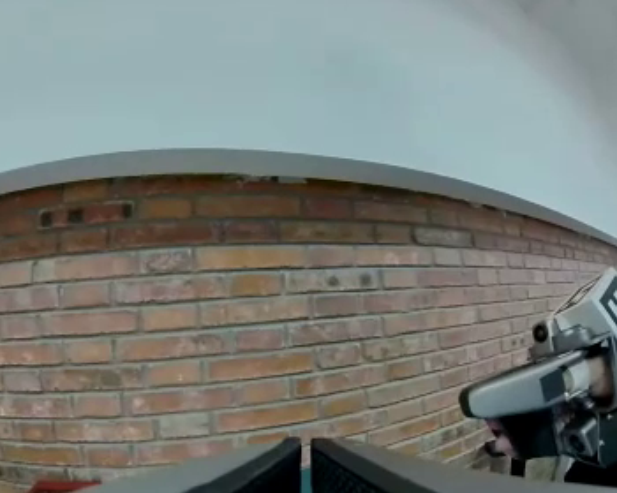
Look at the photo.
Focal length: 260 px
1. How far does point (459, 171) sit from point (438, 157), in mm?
70
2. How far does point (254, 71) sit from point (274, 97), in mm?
76
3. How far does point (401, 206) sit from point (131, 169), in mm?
638
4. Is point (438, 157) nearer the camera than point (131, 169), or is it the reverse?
point (131, 169)
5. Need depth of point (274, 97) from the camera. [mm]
503
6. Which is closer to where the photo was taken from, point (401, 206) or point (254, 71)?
point (254, 71)
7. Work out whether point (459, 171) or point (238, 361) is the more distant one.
point (459, 171)
